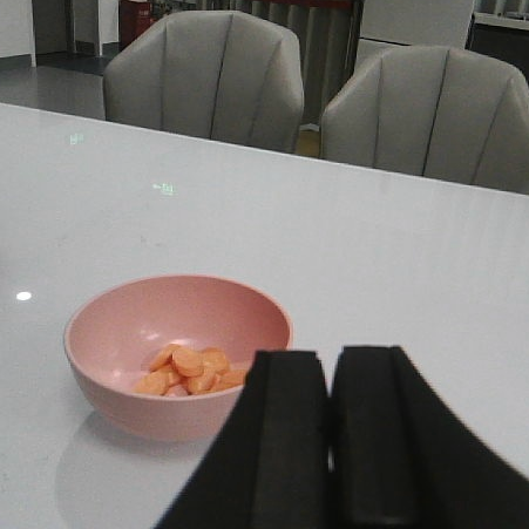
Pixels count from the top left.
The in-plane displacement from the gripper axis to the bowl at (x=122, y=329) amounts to 13.3 cm to the left and 12.4 cm down.
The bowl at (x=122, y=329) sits 38.6 cm from the camera.
